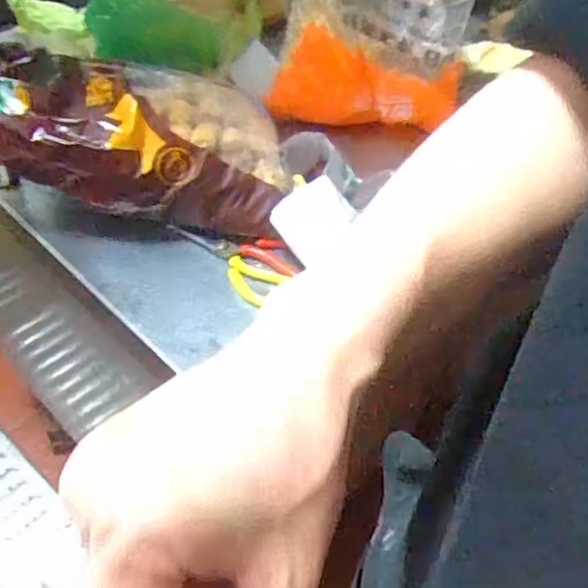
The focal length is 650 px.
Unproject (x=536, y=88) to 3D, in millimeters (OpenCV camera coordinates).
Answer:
(123, -104, 333)

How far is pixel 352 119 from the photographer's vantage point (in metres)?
0.902

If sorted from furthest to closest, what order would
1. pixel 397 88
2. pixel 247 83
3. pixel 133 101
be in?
pixel 247 83 → pixel 397 88 → pixel 133 101

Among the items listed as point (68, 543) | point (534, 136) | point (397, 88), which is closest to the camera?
point (534, 136)

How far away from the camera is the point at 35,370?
156.4cm

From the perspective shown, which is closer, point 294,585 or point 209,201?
point 294,585

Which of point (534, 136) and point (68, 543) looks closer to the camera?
point (534, 136)

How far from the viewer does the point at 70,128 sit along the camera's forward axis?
2.105ft

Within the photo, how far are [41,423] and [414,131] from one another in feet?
3.655

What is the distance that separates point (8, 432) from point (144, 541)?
1.473m

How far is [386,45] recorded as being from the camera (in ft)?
2.653

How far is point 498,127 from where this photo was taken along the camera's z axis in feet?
1.121

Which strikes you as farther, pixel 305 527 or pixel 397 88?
pixel 397 88

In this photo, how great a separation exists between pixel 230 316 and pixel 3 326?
3.563 ft

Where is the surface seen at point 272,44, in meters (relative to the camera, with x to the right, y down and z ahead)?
(-0.038, -0.433, 1.135)

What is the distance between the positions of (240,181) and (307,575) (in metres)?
0.547

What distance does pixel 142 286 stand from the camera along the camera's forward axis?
2.274 feet

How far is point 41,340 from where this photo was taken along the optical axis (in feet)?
5.177

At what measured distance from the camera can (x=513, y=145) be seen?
33.8cm

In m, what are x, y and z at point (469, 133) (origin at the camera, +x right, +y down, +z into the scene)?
(0.093, -0.085, 0.347)

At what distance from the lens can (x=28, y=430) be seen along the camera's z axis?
151.5 centimetres

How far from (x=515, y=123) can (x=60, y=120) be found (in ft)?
1.535
